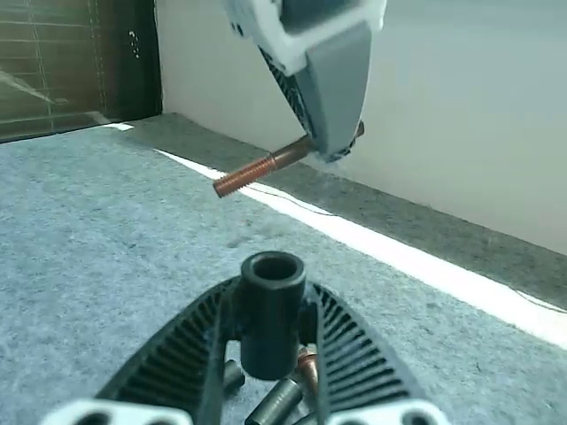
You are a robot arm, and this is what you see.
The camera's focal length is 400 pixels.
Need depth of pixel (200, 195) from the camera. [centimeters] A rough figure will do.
49 centimeters
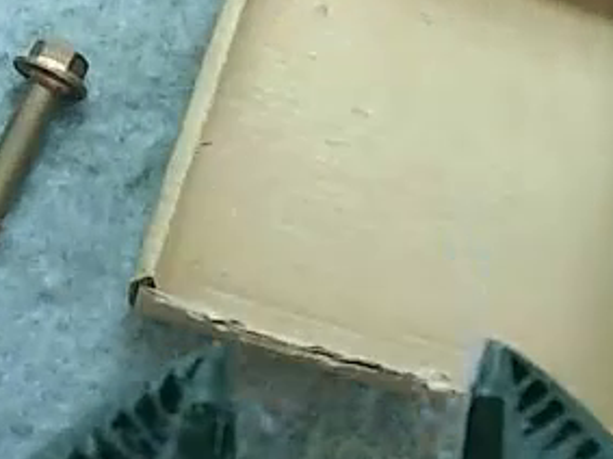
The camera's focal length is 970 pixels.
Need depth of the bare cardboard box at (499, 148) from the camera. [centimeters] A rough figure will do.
28 centimeters
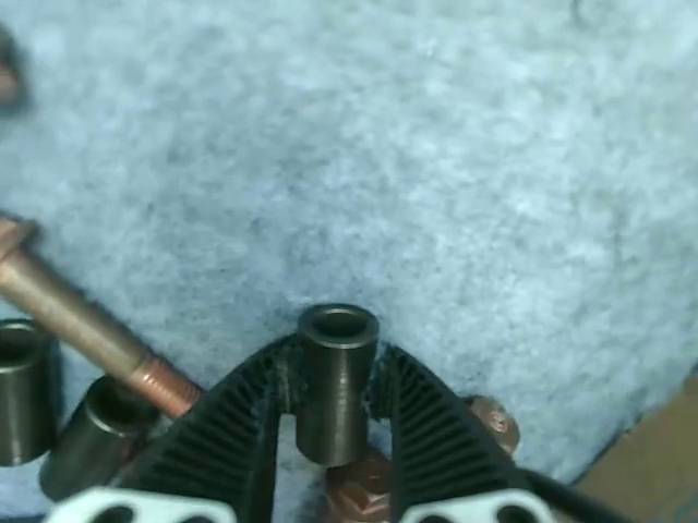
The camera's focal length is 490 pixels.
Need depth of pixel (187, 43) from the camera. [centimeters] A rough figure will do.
9 centimeters
